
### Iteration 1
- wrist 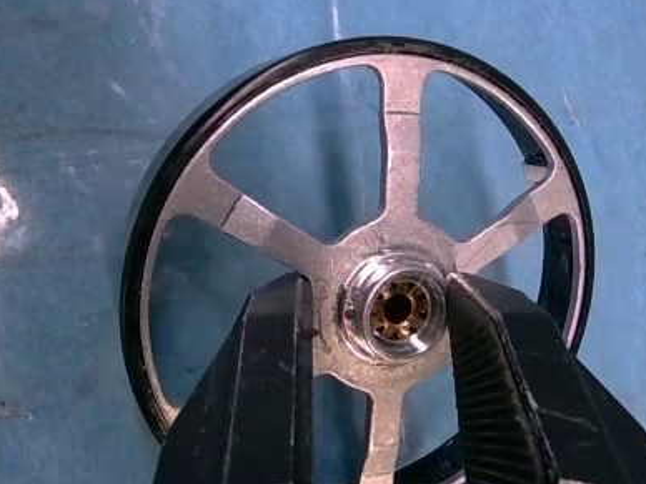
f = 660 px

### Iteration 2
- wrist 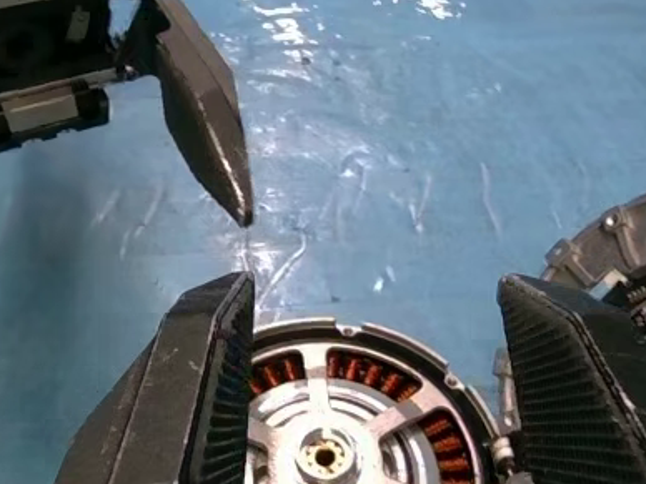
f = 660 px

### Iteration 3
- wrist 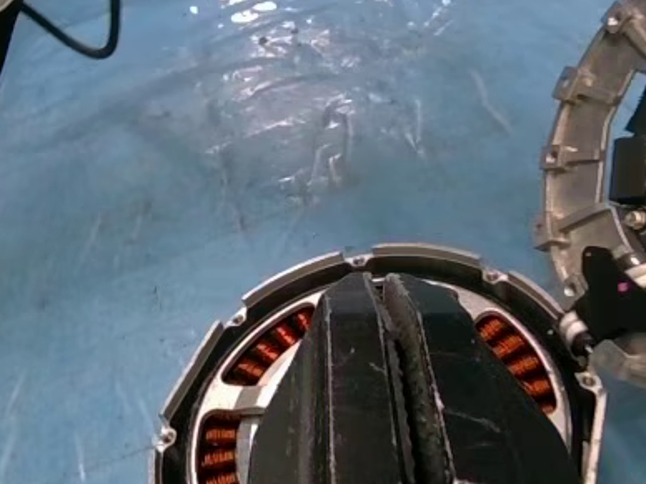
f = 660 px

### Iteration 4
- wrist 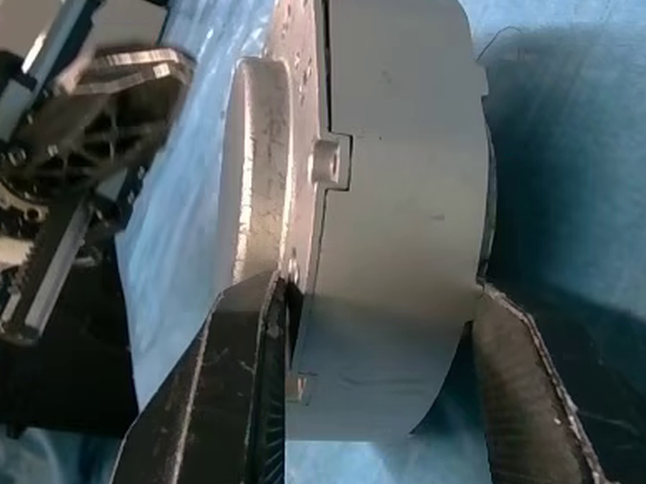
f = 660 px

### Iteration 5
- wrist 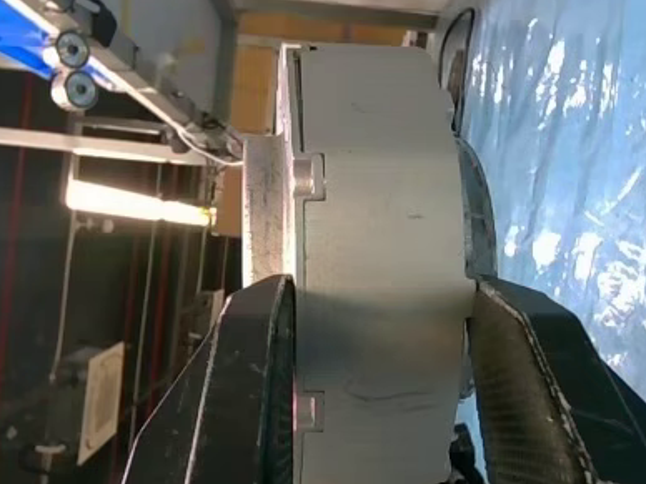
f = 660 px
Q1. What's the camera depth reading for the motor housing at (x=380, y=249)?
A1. 9.6 centimeters

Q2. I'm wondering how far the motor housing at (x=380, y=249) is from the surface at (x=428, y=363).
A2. 1.9 centimeters

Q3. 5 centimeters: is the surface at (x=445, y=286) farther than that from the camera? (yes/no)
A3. Yes

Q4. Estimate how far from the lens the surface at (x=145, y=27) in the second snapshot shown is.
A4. 17.8 centimeters

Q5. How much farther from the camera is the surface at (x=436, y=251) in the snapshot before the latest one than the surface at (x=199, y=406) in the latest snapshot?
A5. 2.1 centimeters

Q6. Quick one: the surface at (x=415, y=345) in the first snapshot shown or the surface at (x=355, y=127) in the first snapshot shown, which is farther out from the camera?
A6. The surface at (x=355, y=127) in the first snapshot shown

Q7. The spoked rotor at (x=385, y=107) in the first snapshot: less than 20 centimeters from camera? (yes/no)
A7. Yes

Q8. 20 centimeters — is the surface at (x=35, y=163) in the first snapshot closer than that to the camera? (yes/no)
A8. Yes

